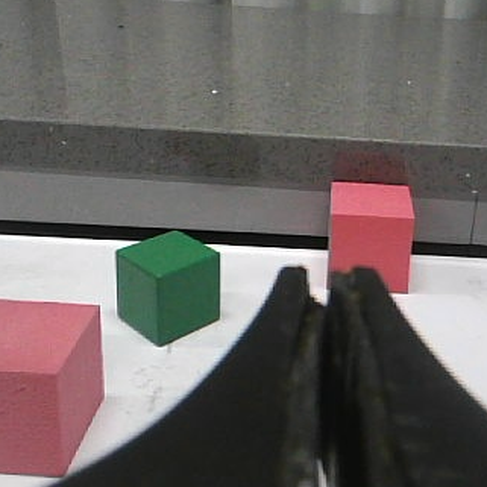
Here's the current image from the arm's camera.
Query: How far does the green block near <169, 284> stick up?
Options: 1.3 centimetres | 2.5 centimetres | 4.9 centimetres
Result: 4.9 centimetres
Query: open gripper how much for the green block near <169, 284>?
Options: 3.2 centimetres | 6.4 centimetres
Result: 6.4 centimetres
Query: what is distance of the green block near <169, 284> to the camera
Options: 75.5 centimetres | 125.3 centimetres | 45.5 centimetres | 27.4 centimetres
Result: 45.5 centimetres
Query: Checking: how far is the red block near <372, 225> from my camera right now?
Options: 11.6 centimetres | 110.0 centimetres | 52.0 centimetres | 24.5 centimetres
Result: 52.0 centimetres
